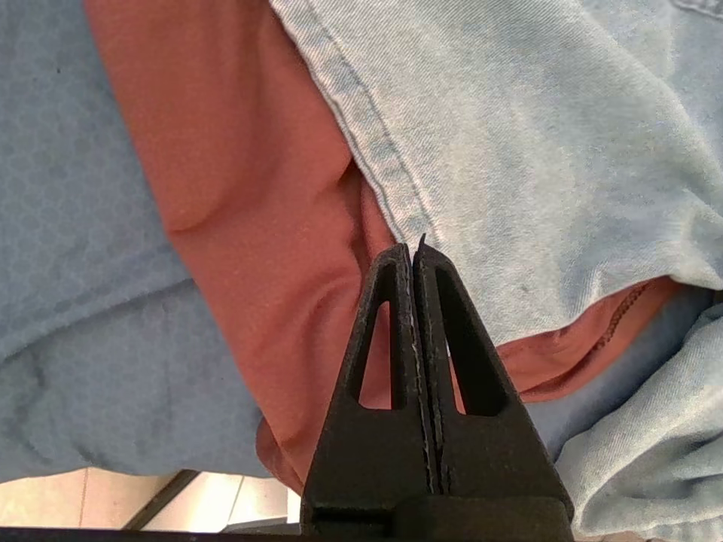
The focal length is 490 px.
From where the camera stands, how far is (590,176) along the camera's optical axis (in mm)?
201

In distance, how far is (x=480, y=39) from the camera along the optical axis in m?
0.19

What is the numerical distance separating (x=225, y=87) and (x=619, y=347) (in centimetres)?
21.2

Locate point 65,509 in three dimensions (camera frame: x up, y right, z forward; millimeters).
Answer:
(-258, -320, 527)

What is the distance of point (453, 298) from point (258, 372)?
11.1cm

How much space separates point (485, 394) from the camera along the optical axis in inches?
3.69

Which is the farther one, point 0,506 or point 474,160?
point 0,506

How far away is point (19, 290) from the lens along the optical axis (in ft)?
0.67

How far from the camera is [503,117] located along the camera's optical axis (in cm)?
19.0

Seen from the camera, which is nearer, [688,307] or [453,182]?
[453,182]

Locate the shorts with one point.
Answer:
(524, 150)

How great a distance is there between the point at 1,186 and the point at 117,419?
0.366ft

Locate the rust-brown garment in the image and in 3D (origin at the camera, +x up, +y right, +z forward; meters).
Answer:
(245, 188), at (0.034, -0.047, 0.203)

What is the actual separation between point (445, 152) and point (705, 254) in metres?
0.13

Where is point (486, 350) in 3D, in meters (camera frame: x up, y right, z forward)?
(-0.016, 0.025, 0.099)

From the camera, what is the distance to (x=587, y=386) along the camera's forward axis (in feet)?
0.79

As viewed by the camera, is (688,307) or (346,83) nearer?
(346,83)

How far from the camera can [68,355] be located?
0.21 metres

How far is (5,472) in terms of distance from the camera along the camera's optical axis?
0.24 meters
